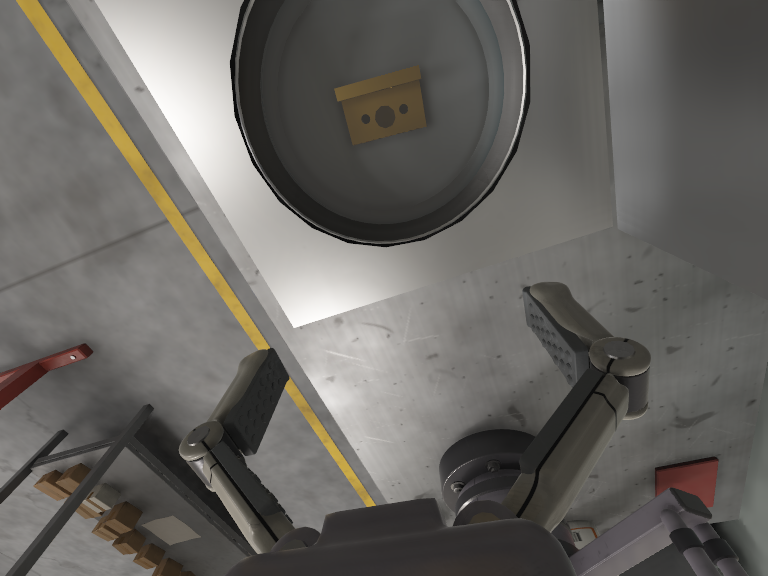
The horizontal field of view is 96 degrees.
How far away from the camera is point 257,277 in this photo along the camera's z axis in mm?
456

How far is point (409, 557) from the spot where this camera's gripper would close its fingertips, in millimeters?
83

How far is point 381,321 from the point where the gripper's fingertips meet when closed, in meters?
0.36

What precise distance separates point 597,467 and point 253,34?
791 millimetres

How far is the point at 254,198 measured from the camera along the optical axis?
23.5 centimetres

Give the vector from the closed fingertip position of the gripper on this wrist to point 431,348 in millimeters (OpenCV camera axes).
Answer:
(65, 72, 378)

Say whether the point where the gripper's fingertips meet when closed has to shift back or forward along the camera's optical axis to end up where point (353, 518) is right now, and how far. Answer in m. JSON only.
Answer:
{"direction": "back", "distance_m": 0.070}

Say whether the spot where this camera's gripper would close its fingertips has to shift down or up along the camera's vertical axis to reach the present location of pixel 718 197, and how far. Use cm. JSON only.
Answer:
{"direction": "up", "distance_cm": 5.5}

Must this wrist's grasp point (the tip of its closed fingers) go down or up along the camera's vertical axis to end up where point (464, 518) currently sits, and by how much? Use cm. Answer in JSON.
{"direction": "down", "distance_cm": 2.2}

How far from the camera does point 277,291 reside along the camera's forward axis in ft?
0.89

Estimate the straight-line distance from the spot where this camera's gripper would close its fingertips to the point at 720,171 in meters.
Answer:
0.15

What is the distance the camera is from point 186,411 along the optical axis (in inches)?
71.61

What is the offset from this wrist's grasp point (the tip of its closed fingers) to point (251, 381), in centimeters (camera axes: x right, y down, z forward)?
(-4.9, 1.4, -1.3)

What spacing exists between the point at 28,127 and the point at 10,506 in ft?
8.58

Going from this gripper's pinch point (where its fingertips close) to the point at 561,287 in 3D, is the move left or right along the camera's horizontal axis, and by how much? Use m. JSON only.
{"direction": "right", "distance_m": 0.051}

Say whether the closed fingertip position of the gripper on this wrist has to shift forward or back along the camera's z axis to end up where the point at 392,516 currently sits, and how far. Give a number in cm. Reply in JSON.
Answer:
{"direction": "back", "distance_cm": 7.1}

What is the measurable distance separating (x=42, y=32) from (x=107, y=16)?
1376 millimetres

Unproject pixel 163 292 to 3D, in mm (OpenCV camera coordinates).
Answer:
(-942, 19, 1472)

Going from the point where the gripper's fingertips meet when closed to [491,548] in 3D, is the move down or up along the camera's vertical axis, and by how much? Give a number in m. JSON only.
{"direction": "down", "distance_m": 0.018}

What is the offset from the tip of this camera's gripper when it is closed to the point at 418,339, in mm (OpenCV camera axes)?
(45, 57, 371)
